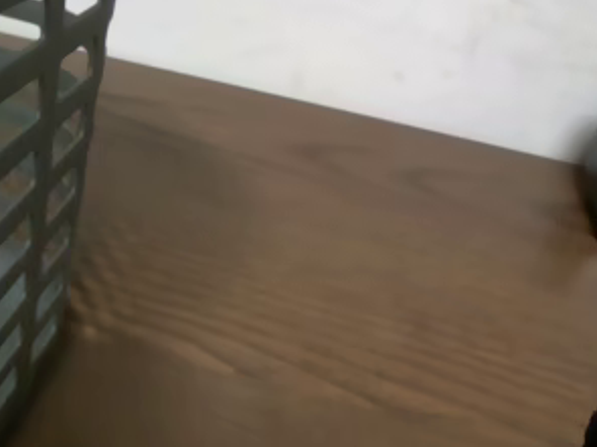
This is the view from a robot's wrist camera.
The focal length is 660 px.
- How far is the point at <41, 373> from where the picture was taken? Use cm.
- 29.5 cm or so.
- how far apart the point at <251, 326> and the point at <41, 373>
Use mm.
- The distance is about 106 mm.
